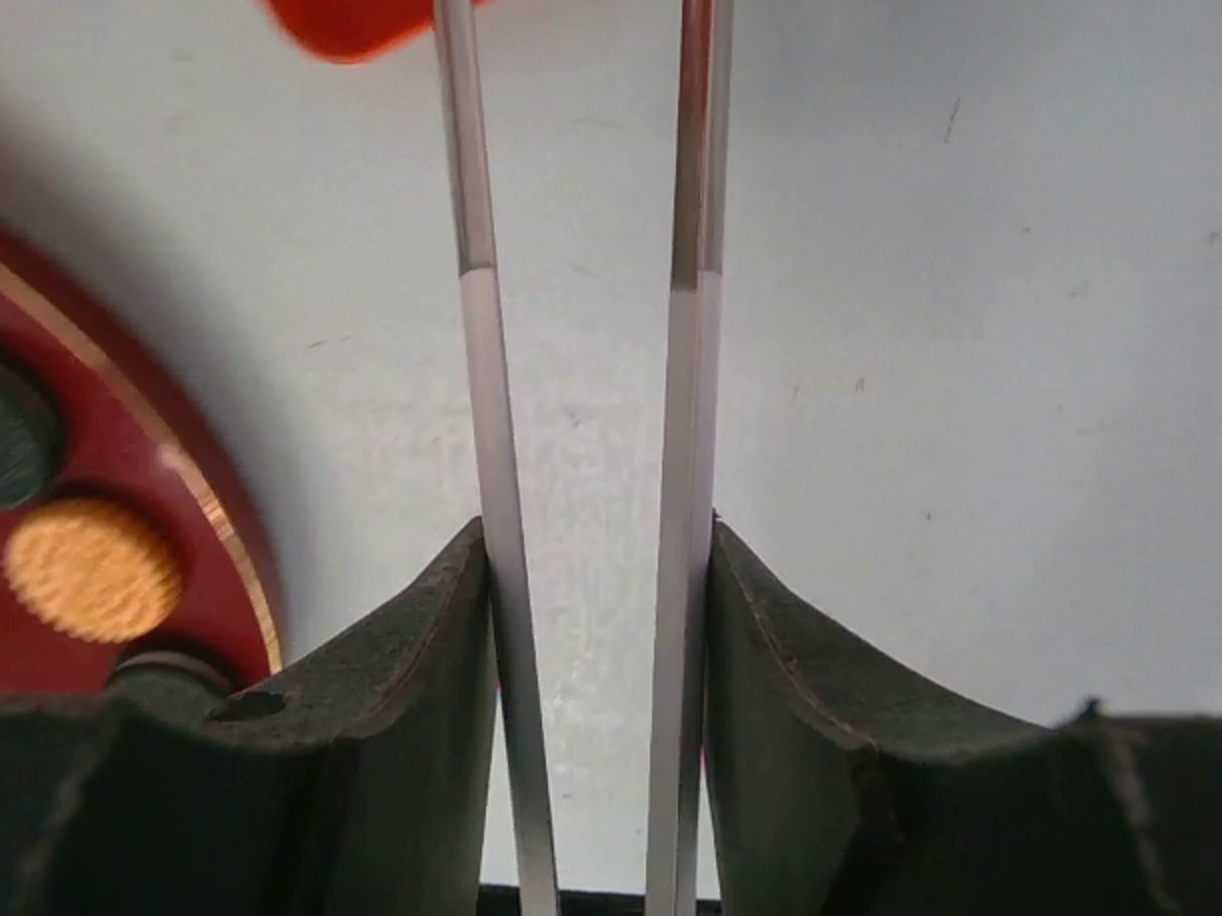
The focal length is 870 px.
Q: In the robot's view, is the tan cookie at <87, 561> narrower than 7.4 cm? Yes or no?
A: yes
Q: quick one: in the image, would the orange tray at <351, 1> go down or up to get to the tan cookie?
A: down
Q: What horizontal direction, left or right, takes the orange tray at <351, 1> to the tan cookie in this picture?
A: left
